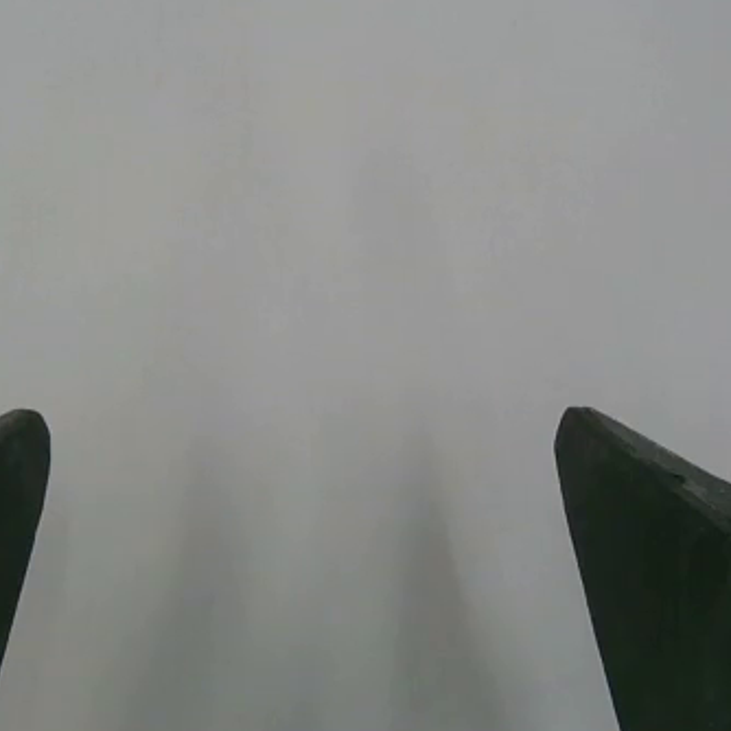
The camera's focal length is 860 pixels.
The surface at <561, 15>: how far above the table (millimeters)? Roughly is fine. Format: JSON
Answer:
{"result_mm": 0}
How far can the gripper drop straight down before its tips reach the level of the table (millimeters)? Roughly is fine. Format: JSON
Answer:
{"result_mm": 79}
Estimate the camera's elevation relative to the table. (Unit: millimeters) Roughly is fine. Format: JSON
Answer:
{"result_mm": 216}
